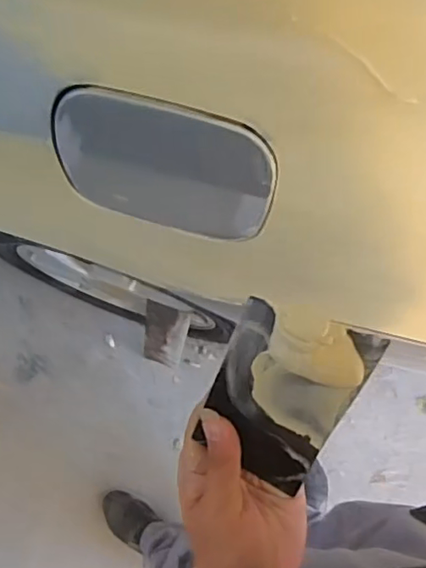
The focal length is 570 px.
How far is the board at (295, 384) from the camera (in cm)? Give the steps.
Edges: (335, 324), (258, 479)
True size: about 9.7 cm
Apparent size = sqrt((335 - 258)^2 + (479 - 324)^2) = 173 px
Distance = focal length * true size / apparent size = 570 * 9.7 / 173 = 32.0 cm
